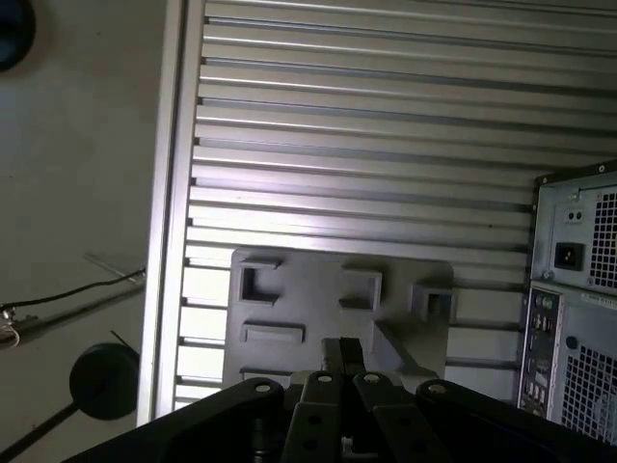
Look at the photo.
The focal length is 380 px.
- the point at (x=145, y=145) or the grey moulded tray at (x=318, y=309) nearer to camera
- The closer one is the grey moulded tray at (x=318, y=309).
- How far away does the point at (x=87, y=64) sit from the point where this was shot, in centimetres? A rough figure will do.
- It's roughly 117 centimetres from the lens.
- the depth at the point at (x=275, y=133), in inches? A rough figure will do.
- Around 15 inches.
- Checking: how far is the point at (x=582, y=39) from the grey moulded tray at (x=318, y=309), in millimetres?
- Roughly 367 millimetres.
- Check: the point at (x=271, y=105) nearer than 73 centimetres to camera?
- Yes.
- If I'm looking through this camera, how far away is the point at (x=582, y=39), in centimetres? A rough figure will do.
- 37 centimetres or so.
